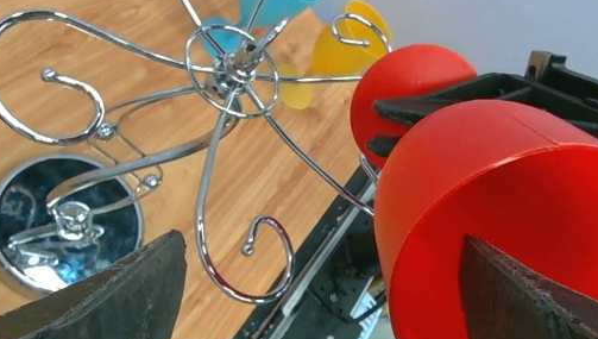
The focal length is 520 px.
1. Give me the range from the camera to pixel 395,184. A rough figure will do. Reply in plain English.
Its depth is about 6 inches.
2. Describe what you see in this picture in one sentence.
A shiny metal rack with curled arms stands over a wood-grain surface, with red cups close by on the right, yellow and blue cups behind, and dark gripper fingers at the lower edges.
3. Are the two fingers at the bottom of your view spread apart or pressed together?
Spread apart
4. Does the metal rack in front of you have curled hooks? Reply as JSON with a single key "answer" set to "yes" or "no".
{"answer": "yes"}
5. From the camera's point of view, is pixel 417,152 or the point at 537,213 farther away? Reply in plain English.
That's the point at 537,213.
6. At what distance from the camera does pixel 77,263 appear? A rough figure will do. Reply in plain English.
That's 19 inches.
